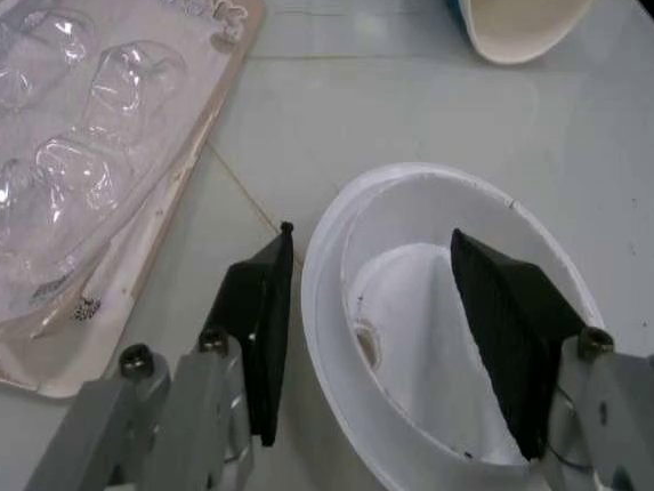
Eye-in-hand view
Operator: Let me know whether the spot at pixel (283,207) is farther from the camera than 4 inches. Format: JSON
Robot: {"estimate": true}
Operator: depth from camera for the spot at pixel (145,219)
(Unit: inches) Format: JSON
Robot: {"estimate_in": 5.3}
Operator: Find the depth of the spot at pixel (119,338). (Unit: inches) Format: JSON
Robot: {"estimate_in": 4.5}
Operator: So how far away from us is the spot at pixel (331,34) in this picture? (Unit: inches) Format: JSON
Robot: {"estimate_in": 8.2}
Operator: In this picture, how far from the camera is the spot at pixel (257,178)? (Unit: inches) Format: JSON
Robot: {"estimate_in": 5.9}
